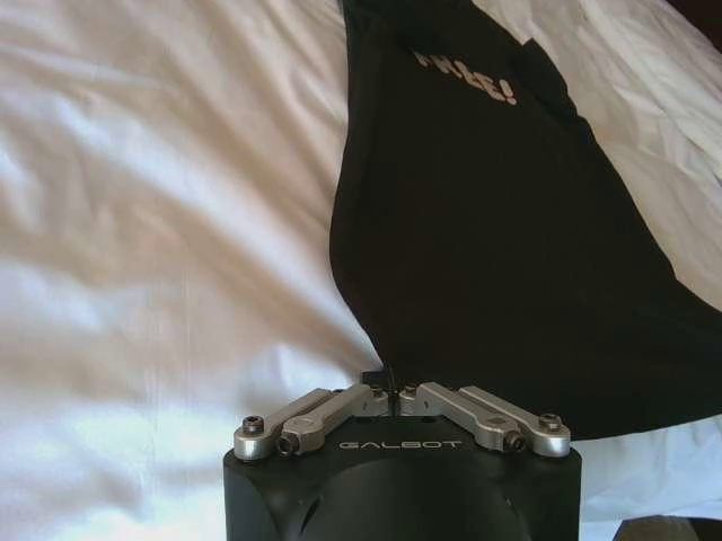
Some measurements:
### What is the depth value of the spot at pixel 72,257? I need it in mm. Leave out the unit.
213

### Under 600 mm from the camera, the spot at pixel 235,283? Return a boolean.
True

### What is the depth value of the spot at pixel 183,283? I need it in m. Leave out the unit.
0.233

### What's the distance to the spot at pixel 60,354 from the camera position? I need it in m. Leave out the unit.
0.190

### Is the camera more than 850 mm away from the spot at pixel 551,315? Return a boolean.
False

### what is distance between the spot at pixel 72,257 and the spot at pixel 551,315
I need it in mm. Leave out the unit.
341

